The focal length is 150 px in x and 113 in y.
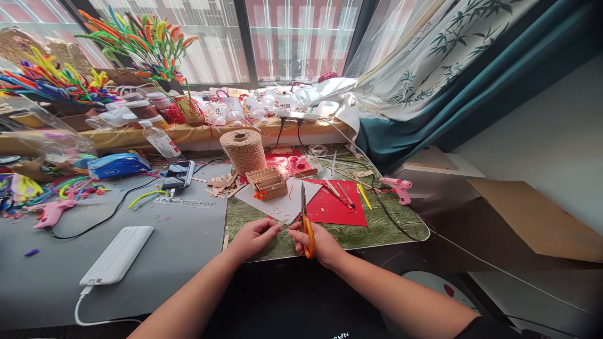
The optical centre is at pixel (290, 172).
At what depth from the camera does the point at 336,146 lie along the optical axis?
74.8 centimetres

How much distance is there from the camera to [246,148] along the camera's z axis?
45.1 centimetres

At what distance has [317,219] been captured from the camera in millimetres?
444

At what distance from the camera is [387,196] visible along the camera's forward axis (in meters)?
0.521

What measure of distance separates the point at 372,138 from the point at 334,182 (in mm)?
328

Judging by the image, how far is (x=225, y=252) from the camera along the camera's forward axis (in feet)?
1.017

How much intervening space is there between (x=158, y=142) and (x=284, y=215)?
562 millimetres

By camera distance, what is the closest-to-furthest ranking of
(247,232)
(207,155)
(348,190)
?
(247,232), (348,190), (207,155)

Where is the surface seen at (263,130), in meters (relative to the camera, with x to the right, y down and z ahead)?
(-0.107, -0.227, 0.600)

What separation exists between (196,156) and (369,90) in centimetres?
101.9

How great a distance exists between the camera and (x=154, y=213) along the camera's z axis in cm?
47.7

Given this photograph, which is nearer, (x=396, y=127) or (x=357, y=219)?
(x=357, y=219)

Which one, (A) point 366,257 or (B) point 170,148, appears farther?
(A) point 366,257

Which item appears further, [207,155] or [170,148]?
[207,155]

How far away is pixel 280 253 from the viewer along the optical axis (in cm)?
38.4

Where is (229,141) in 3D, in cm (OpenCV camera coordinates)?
(-18.4, -12.5, 45.0)

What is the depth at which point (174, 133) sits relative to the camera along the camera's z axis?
568mm

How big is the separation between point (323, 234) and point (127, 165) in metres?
0.733

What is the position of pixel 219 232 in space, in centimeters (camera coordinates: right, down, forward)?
(-20.0, 22.2, 42.0)

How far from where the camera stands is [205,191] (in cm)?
53.3

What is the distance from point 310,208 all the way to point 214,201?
31.9cm

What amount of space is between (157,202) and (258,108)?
573 millimetres

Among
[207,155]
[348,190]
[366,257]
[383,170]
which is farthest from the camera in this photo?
[366,257]
